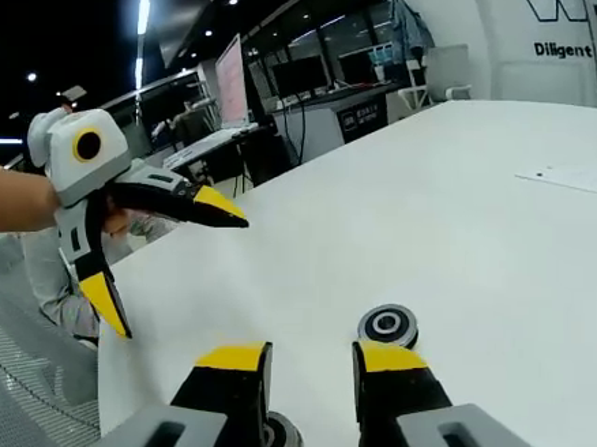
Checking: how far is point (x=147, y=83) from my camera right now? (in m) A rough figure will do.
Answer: 4.16 m
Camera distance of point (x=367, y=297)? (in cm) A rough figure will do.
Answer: 24 cm
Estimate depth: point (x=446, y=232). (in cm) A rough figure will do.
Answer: 28 cm
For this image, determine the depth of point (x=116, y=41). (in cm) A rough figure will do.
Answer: 280 cm
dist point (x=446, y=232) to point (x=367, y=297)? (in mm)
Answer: 118 mm
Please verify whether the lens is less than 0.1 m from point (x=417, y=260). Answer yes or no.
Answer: No
